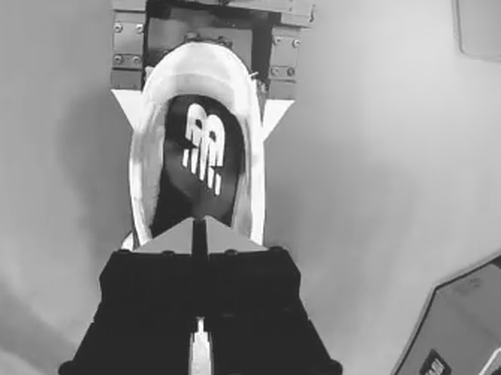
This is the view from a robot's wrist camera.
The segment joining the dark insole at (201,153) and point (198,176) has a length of 17 millimeters.
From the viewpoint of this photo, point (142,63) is 182 millimeters away.
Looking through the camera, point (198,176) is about 218 millimeters away.
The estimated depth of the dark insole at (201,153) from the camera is 212 millimeters.
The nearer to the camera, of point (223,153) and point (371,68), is point (223,153).
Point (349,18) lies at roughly 242 millimeters from the camera.
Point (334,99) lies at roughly 261 millimeters from the camera.
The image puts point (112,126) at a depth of 235 millimeters.
